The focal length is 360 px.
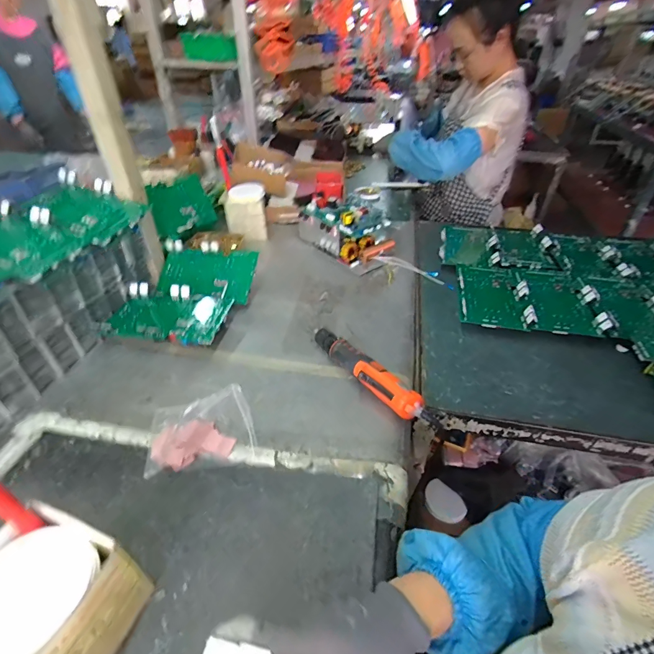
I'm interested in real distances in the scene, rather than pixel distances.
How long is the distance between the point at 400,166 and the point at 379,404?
1.26m

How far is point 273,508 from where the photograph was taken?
43.9 centimetres

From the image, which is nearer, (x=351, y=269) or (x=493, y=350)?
(x=493, y=350)

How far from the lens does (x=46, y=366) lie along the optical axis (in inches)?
23.80

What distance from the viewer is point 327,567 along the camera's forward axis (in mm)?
389

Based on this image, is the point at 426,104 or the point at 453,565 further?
the point at 426,104

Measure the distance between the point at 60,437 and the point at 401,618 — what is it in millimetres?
514

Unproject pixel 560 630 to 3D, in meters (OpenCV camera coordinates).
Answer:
(0.153, 0.199, 0.236)

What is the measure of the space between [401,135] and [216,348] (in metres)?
1.10

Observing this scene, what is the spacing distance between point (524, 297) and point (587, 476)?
1.409ft

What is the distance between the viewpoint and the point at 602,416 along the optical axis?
22.31 inches

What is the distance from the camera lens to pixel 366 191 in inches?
60.62

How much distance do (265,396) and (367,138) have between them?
2.36 meters

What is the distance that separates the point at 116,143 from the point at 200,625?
0.78 m

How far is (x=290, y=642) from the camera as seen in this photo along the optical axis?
282 mm

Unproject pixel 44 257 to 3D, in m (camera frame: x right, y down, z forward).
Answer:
(-0.438, -0.108, 0.558)

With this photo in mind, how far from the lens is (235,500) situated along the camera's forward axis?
0.45m

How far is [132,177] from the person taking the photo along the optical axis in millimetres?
728

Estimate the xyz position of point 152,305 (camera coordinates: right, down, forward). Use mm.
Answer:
(-371, -45, 767)

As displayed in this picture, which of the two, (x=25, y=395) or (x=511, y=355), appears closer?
(x=25, y=395)

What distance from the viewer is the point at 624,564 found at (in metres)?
0.21

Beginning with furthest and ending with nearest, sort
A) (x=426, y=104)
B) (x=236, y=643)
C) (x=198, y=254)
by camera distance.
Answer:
1. (x=426, y=104)
2. (x=198, y=254)
3. (x=236, y=643)

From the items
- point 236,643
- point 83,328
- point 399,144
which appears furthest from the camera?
point 399,144
